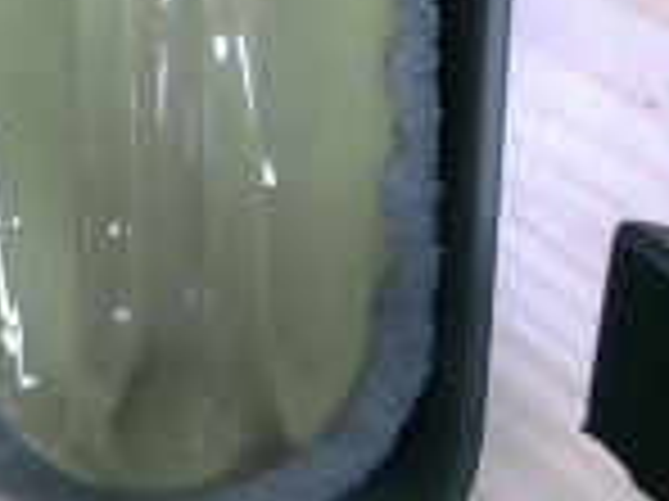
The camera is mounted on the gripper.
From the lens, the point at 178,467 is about 13 cm away.
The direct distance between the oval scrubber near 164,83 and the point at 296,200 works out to 2 cm.
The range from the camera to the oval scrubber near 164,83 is 12 cm.
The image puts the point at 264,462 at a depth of 13 cm.
